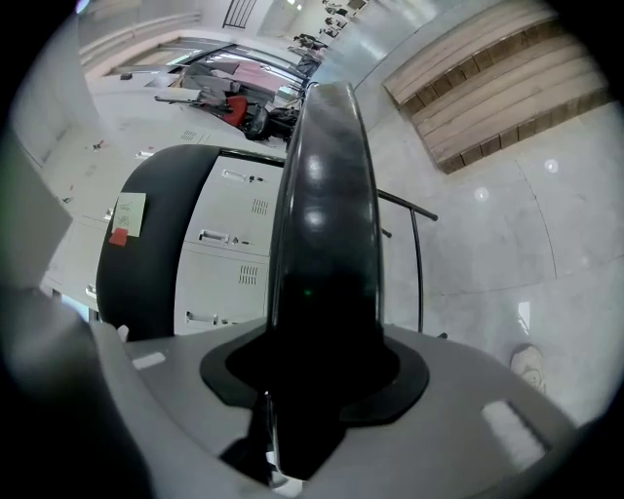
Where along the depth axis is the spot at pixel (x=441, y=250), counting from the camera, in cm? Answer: 46.8 cm
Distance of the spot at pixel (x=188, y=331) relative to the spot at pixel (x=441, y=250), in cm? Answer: 95.1 cm
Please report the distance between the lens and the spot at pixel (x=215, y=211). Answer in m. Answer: 0.497 m
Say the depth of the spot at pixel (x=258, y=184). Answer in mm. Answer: 616 mm
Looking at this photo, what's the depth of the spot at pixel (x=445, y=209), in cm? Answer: 46.8 cm
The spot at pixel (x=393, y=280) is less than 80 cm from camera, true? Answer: yes
